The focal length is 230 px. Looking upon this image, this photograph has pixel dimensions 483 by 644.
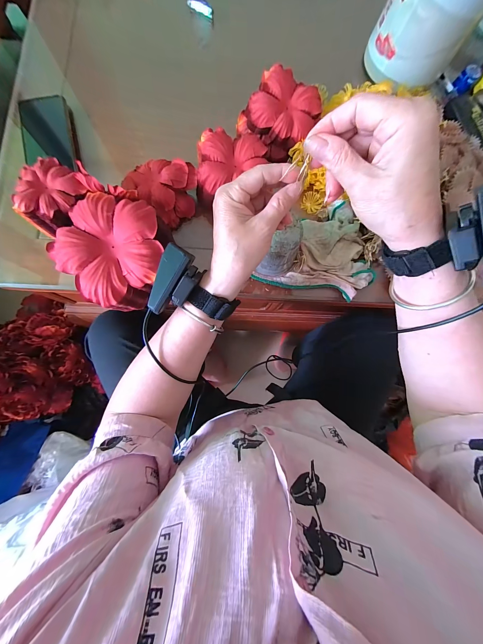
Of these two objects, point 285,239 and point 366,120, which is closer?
point 366,120

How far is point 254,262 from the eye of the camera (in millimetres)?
238

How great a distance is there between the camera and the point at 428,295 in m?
0.21

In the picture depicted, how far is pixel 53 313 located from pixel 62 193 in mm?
526

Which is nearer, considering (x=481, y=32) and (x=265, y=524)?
(x=265, y=524)

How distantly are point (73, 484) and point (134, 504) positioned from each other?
59 millimetres

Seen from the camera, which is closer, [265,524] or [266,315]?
[265,524]

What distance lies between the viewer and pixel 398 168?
16.1 centimetres

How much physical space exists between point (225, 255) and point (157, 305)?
0.280 ft

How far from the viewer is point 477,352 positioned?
216 millimetres

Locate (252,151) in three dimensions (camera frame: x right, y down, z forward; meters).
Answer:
(0.017, -0.255, 0.351)

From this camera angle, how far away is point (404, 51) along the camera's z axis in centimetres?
39.8

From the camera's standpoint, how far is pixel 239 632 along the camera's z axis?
0.12m

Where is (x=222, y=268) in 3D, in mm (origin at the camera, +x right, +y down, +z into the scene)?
(-19, -54, 236)

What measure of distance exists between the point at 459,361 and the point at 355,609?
206 mm

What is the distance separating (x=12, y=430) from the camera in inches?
27.69

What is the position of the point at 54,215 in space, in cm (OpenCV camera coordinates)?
(-23.2, -13.2, 29.2)

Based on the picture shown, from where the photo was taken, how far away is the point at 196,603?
128 millimetres

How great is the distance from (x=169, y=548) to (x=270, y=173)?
308 millimetres

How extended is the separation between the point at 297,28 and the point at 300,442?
107.5 cm

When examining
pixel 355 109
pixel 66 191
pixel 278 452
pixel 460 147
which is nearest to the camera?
pixel 355 109

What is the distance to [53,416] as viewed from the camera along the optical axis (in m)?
0.72

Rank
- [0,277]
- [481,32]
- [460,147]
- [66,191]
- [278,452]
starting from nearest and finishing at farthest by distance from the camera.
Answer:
1. [278,452]
2. [66,191]
3. [0,277]
4. [460,147]
5. [481,32]
